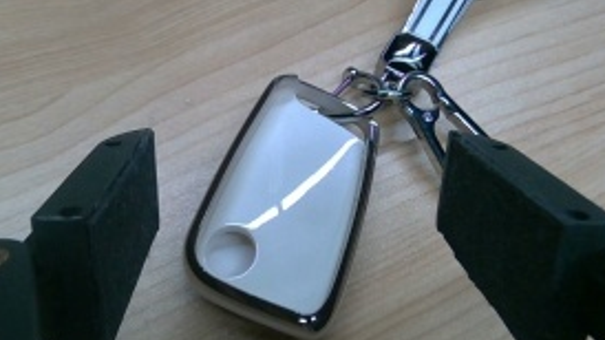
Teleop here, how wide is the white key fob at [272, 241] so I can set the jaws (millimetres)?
roughly 41 millimetres
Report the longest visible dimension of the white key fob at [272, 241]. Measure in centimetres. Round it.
7 centimetres, roughly.
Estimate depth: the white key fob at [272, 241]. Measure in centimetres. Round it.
About 12 centimetres from the camera.
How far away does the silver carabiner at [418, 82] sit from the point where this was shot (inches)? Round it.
It's 6 inches away.
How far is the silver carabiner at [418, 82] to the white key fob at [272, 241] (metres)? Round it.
roughly 0.07 metres
